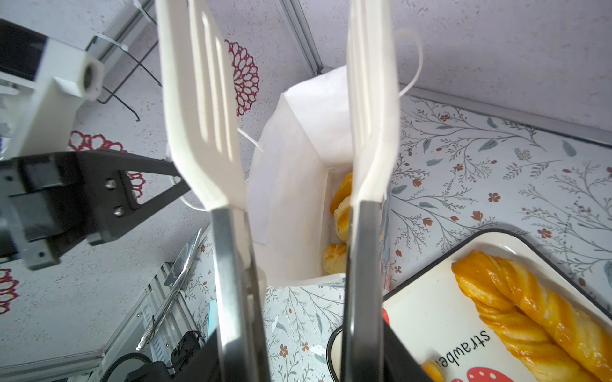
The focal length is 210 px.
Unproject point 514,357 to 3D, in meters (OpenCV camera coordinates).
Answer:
(0.262, 0.200, 0.265)

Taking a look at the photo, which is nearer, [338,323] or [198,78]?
[198,78]

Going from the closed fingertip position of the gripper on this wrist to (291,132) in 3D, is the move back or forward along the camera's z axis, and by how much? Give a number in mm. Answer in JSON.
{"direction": "forward", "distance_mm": 201}

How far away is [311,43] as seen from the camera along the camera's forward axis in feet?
2.068

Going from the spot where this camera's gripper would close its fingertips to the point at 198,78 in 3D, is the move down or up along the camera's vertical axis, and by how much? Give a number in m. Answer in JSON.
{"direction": "up", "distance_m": 0.082}

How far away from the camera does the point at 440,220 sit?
379 millimetres

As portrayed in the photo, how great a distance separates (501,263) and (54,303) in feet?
2.848

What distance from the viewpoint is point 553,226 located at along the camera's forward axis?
0.317m

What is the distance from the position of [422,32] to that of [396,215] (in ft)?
1.098

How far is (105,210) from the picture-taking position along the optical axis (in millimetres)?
163

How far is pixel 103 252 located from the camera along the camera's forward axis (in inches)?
19.90

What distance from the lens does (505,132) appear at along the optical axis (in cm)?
38.7

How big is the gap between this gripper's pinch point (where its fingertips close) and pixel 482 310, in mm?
332

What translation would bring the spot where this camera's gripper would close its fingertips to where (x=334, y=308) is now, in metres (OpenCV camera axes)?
(0.058, 0.164, 0.304)

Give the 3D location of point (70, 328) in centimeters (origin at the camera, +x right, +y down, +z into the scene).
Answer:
(-57.5, 33.1, 52.6)

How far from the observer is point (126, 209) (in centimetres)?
17.5

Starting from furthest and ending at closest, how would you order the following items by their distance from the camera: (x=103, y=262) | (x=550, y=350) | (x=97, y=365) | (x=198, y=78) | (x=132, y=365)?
(x=97, y=365), (x=103, y=262), (x=132, y=365), (x=550, y=350), (x=198, y=78)

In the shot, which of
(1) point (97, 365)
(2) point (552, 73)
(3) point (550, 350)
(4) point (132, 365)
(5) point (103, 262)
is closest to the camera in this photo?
(3) point (550, 350)

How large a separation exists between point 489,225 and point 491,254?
1.87 inches

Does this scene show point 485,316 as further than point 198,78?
Yes

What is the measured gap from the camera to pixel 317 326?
39.8 cm

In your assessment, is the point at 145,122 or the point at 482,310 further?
the point at 145,122

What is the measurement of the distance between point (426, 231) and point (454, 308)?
115 millimetres

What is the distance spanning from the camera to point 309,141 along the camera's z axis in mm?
347

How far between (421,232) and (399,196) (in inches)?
2.93

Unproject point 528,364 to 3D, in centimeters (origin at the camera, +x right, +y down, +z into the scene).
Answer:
(27.0, 20.1, 25.6)

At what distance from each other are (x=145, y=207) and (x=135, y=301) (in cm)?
63.6
